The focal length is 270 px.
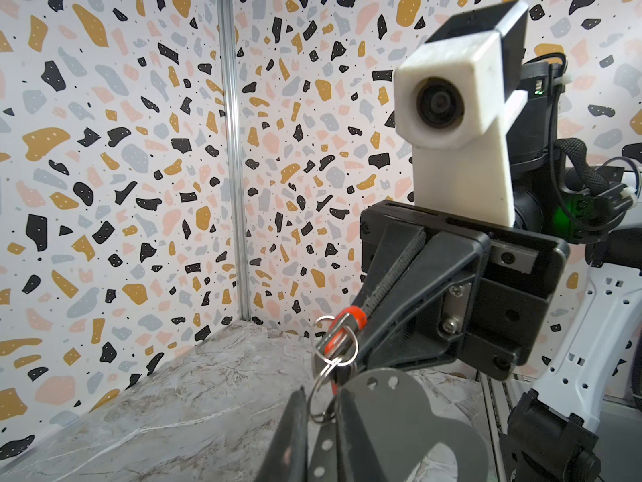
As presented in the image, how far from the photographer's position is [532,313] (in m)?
0.12

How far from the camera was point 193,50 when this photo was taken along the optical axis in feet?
2.41

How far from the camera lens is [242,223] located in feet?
2.95

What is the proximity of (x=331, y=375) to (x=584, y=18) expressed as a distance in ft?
2.62

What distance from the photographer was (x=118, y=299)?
0.59 metres

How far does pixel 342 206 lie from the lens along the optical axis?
2.538 feet

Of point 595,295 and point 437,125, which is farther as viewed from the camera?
point 595,295

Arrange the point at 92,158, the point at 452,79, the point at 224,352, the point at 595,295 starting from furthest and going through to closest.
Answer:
1. the point at 224,352
2. the point at 92,158
3. the point at 595,295
4. the point at 452,79

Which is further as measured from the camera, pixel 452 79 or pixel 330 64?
pixel 330 64

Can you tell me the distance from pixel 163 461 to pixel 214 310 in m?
0.44

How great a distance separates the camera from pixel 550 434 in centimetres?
32.7

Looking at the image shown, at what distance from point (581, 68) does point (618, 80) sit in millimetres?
64

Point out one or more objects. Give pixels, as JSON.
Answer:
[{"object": "keyring", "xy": [335, 362]}]

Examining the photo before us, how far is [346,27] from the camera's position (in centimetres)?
71.7

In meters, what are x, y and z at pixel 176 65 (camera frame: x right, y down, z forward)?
(-0.361, -0.408, 0.693)

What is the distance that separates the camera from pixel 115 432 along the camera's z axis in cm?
47.7

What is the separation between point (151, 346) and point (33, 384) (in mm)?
212

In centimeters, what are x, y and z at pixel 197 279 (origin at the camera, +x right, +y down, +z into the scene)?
(-35.9, 10.5, 77.6)
